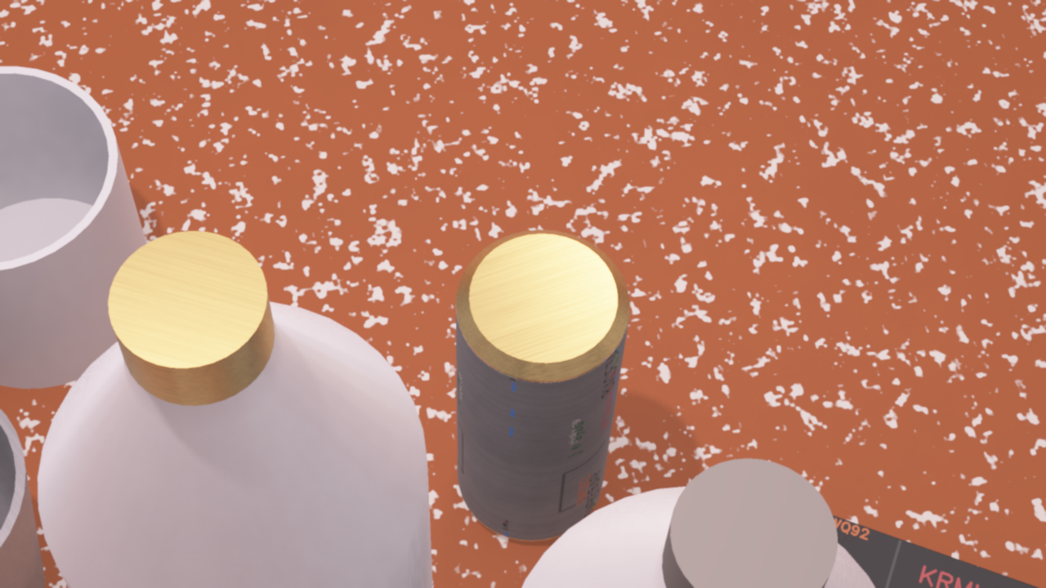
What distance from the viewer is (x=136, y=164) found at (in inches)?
28.87

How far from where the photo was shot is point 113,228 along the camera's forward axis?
25.10 inches

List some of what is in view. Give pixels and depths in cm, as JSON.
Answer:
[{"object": "can", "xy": [537, 380], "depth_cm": 54.4}]

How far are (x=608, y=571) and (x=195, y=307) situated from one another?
9.8 cm

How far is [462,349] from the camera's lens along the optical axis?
561mm

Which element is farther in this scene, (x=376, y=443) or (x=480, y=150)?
(x=480, y=150)

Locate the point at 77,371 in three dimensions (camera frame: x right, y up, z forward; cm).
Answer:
(-16.6, -2.9, 68.0)

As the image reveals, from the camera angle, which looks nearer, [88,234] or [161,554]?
[161,554]

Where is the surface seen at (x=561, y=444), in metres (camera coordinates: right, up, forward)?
(0.012, -0.048, 0.585)

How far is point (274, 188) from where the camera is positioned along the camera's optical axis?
73.0 centimetres

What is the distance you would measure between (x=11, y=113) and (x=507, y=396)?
0.23 meters

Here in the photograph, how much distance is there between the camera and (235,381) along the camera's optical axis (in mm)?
352

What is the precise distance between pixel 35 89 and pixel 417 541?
0.31 metres

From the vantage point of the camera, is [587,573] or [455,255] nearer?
[587,573]

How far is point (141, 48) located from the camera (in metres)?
0.76

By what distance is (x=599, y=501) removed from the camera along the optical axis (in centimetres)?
66.6

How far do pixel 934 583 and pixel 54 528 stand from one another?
32.1 cm

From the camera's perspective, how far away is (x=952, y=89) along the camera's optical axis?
2.503 ft
